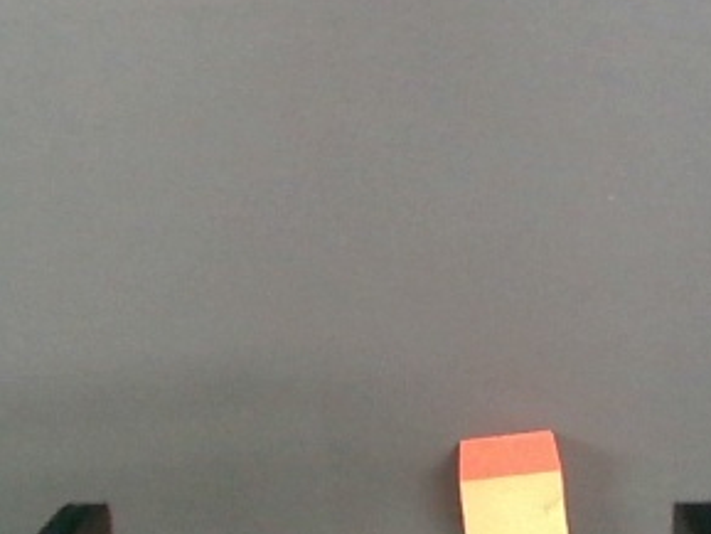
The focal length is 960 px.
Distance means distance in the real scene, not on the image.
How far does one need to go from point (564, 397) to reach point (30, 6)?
16.39 inches

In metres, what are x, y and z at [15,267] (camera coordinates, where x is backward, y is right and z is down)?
(-0.635, -0.218, -0.001)

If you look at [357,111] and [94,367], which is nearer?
[357,111]

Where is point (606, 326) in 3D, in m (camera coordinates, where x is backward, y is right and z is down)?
(-0.600, 0.160, 0.037)

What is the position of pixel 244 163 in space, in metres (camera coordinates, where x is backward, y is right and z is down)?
(-0.603, -0.068, -0.066)

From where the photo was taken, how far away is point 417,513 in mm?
643

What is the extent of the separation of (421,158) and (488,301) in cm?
10.0

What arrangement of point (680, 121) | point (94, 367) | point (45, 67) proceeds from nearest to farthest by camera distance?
point (680, 121)
point (45, 67)
point (94, 367)

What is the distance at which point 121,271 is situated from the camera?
0.628 meters

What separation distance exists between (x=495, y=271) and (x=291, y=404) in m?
0.160

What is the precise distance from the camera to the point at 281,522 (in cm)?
65.6

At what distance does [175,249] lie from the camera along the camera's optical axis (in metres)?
0.620

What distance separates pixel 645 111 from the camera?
567 mm

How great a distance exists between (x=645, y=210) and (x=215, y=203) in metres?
0.271

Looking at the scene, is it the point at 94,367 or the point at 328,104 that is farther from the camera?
the point at 94,367

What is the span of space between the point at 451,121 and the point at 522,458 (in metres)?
0.213

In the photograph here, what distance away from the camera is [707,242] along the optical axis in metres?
0.581

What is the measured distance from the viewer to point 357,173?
596 mm

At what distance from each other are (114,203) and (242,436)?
0.569 ft

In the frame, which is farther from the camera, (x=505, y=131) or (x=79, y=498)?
(x=79, y=498)

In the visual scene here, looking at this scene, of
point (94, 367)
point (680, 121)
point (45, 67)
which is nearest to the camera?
point (680, 121)

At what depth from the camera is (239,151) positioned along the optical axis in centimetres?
60.1

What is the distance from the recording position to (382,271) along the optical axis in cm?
60.8
